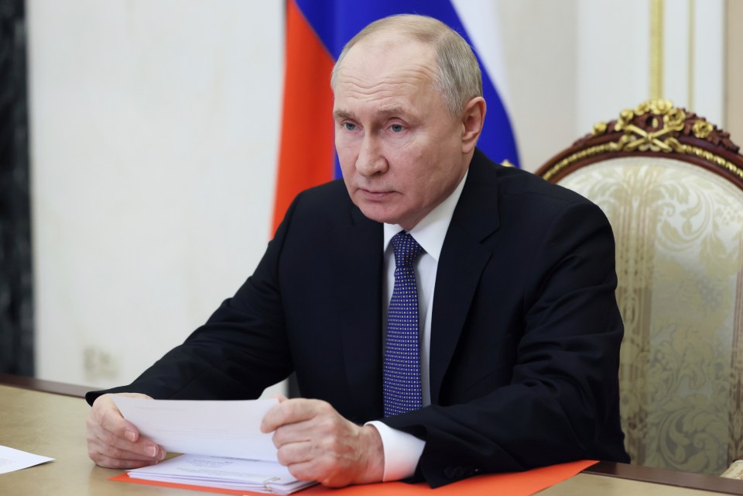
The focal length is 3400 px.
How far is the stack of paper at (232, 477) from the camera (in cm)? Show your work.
Edge pixels: (130, 470), (311, 485)
Physical size ≈ 20.8 cm
Size in pixels = √((311 − 130)² + (485 − 470)²) = 182 px
Distance from the camera = focal length × physical size / size in pixels = 3400 × 20.8 / 182 = 388.6 cm
